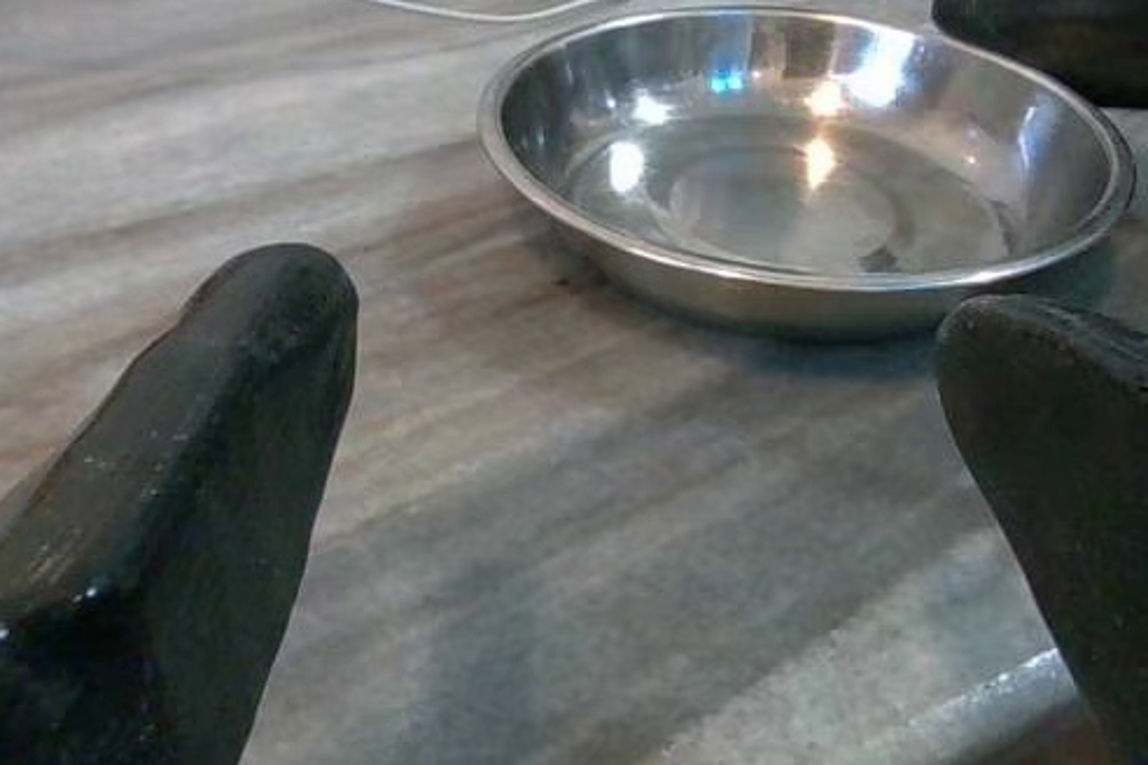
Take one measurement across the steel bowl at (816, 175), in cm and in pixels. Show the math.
True span: about 13.8 cm
Edges: (481, 134), (1120, 213)
Span in pixels = sqrt((1120 - 481)^2 + (213 - 134)^2) = 644 px
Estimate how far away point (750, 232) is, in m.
0.24
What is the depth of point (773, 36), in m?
0.29
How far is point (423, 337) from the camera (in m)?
0.20
